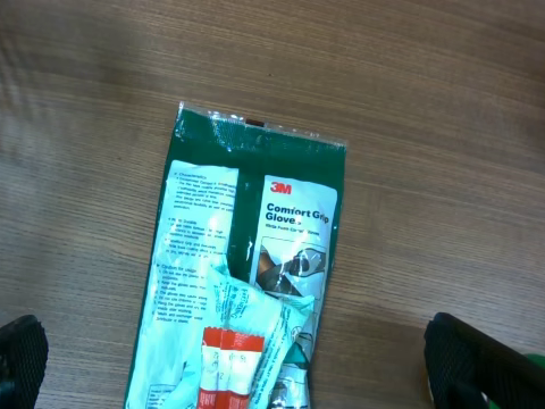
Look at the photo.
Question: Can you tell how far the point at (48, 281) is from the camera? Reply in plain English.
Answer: 24.3 centimeters, roughly.

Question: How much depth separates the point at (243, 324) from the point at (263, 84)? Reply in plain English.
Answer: Just about 8.4 centimeters.

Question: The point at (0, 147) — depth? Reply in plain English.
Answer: Its depth is about 25.0 centimeters.

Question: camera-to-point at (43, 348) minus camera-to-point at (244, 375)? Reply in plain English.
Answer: -11.1 centimeters.

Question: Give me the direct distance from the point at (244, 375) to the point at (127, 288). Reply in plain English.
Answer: Around 10.9 centimeters, point to point.

